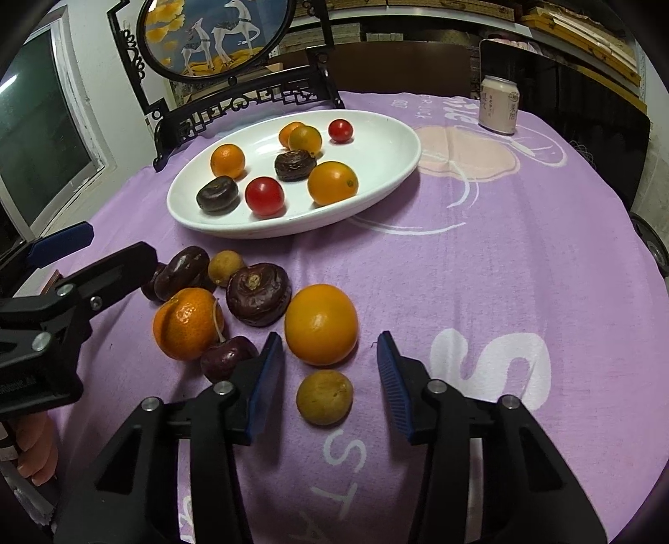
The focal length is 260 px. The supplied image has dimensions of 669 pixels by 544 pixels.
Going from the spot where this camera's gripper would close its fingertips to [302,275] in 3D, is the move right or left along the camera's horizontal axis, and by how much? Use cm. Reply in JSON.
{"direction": "left", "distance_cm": 1.9}

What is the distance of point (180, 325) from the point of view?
0.116 m

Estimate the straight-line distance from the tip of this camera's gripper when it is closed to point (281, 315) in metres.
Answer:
0.036

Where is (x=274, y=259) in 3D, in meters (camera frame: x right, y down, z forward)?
(-0.040, -0.010, 0.178)

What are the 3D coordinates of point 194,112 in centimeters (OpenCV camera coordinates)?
(-27.8, -32.8, 39.4)

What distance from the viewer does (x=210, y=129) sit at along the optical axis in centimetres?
43.8

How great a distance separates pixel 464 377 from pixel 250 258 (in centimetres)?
15.7

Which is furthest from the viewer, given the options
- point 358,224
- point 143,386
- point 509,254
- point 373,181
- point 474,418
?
point 373,181

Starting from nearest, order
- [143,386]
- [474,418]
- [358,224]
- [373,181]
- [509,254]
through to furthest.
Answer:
[474,418] < [143,386] < [509,254] < [358,224] < [373,181]

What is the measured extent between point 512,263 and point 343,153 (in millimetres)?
203

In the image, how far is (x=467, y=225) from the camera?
172 mm

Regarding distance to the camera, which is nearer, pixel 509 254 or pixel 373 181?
pixel 509 254

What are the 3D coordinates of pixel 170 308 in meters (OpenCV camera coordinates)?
(-0.087, 0.019, 0.119)

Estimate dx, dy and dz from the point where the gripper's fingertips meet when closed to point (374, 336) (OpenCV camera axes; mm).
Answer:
(22, -3, 2)

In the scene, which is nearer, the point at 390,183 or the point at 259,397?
the point at 259,397

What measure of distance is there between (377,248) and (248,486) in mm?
162

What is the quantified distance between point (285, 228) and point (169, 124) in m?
0.486

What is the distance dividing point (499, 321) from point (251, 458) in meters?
0.148

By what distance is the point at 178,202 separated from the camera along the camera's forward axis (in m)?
0.208

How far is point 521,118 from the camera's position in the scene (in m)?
0.324

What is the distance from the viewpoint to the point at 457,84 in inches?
28.91

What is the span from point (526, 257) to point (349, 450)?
0.164 meters

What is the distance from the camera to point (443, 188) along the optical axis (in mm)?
205

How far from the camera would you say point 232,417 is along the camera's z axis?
65 millimetres

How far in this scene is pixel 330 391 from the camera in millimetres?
99

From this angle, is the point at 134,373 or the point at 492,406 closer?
the point at 492,406

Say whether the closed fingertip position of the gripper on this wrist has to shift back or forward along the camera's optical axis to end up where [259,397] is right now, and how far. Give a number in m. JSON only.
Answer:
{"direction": "back", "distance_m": 0.051}
